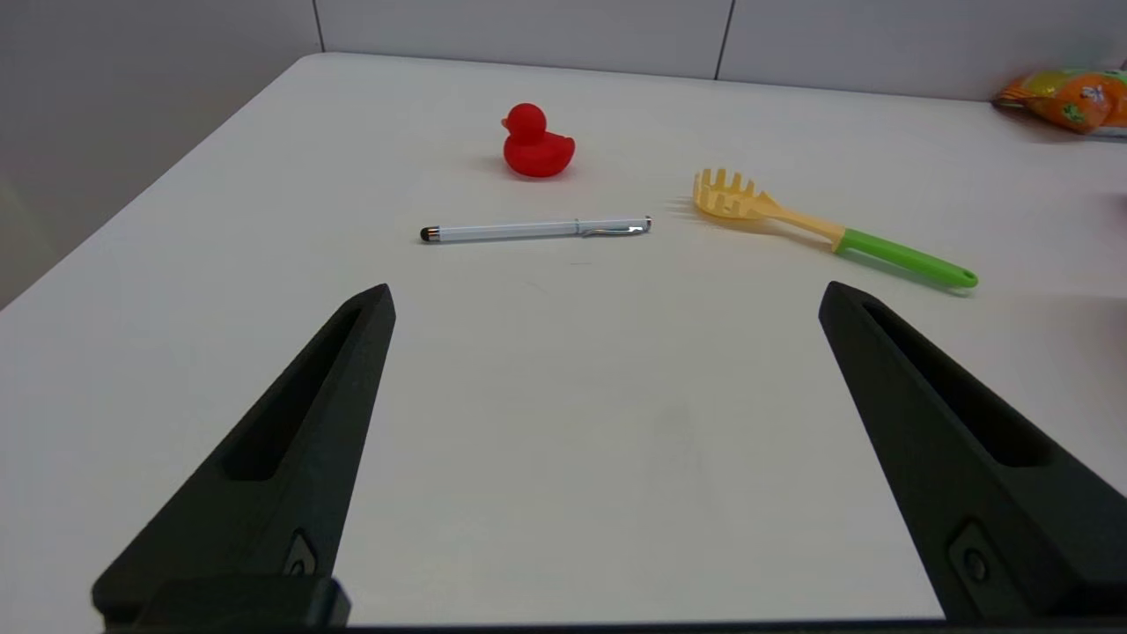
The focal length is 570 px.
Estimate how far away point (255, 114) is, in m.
0.45
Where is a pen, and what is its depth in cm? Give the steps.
Pixel: (536, 230)
Edges: (420, 236), (650, 226)
Apparent span = sqrt((650 - 420)^2 + (236 - 226)^2) = 230 px
Actual span: about 14.0 cm
Distance from the camera = focal length * actual span / apparent span = 570 * 14.0 / 230 = 34.7 cm
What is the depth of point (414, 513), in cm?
20.3
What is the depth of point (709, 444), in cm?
23.5
